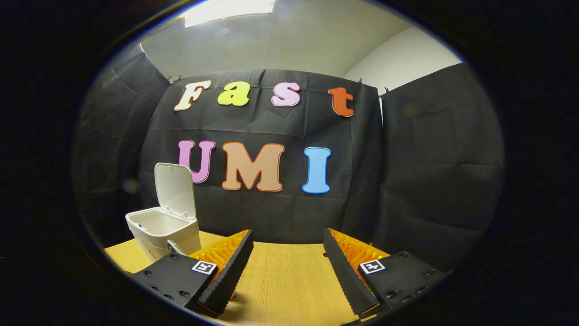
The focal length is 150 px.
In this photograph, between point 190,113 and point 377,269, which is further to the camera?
point 190,113

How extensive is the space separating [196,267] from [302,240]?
0.867 meters

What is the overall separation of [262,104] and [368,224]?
3.810 feet

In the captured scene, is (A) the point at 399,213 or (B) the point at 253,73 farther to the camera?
(B) the point at 253,73

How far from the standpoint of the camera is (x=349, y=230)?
32.81 inches

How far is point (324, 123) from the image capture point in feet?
2.843

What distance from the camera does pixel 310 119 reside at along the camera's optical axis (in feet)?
2.821

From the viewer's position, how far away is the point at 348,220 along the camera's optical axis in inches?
32.88

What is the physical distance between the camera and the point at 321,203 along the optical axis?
83.6 cm

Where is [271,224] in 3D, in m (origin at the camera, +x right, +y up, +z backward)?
(-0.081, -0.314, -0.833)

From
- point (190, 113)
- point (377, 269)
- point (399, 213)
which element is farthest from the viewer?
point (190, 113)

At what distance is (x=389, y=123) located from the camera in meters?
0.854

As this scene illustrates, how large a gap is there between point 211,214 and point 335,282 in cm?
80.9

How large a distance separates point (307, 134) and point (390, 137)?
0.621 metres

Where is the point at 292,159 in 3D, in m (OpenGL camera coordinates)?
(0.041, 0.118, -0.851)

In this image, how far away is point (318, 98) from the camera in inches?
34.42

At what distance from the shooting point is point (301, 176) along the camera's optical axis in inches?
33.35

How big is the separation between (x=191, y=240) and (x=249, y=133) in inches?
28.79

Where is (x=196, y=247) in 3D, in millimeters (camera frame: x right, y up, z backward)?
(-278, -249, -351)

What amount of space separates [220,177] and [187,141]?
405 mm

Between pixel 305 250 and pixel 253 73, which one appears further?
pixel 253 73

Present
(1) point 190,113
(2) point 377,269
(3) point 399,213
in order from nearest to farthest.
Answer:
(2) point 377,269
(3) point 399,213
(1) point 190,113

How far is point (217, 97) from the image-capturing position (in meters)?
0.860
